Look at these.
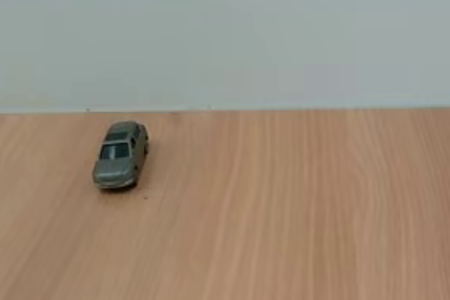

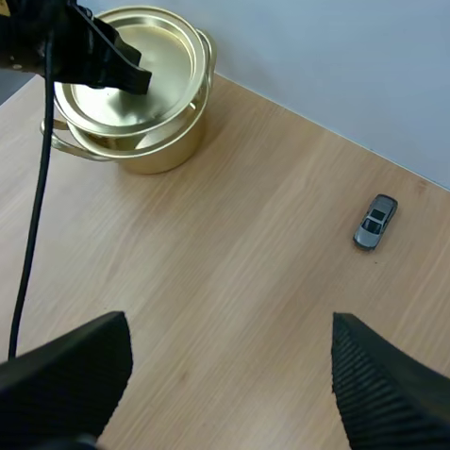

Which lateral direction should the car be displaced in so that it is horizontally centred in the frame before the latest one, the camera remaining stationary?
right

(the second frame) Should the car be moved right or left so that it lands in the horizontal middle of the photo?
left

